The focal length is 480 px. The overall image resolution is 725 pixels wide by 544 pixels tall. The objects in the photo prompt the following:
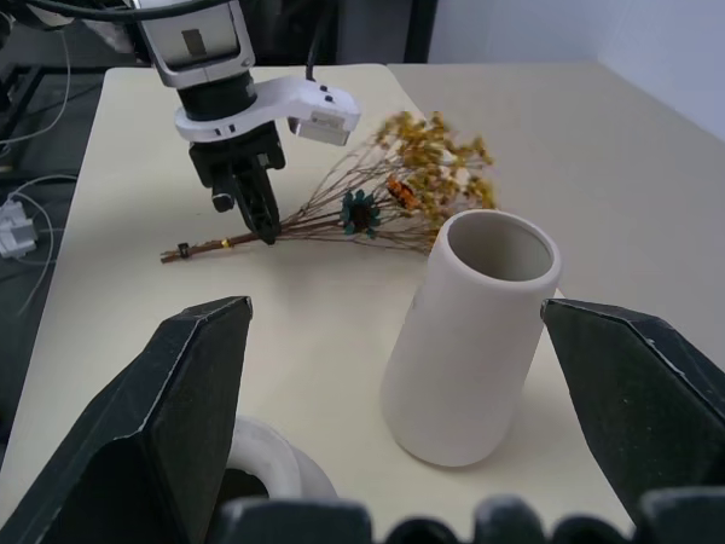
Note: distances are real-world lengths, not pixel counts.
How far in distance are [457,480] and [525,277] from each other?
0.13 meters

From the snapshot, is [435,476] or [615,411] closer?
[615,411]

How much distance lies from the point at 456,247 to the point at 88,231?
0.32 metres

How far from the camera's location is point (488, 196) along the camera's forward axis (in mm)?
413

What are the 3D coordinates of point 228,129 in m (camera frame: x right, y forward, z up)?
(-0.086, 0.308, 0.092)

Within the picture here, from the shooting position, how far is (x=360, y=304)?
37.7 centimetres

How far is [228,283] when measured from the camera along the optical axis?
0.38 metres

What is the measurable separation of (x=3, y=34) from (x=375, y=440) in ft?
1.12

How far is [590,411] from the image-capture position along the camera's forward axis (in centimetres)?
8.4

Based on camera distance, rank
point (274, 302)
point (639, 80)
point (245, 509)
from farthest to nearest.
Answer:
point (639, 80)
point (274, 302)
point (245, 509)

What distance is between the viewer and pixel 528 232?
0.23 meters

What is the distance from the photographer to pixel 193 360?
70 millimetres

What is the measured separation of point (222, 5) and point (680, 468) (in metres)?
0.29

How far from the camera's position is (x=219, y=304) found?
0.09 meters

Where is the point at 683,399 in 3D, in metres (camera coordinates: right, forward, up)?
(0.043, 0.064, -0.017)

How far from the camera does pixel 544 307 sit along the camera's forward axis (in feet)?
0.34

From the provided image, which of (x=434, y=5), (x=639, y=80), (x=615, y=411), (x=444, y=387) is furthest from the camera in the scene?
(x=434, y=5)

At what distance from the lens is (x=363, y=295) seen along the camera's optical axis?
0.38 metres

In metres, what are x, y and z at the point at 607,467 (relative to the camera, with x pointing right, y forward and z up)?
(0.040, 0.078, -0.032)

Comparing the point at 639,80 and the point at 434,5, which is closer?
the point at 639,80

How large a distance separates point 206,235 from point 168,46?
0.572 ft

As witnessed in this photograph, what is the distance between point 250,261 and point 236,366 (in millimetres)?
311

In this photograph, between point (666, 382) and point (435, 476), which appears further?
point (435, 476)
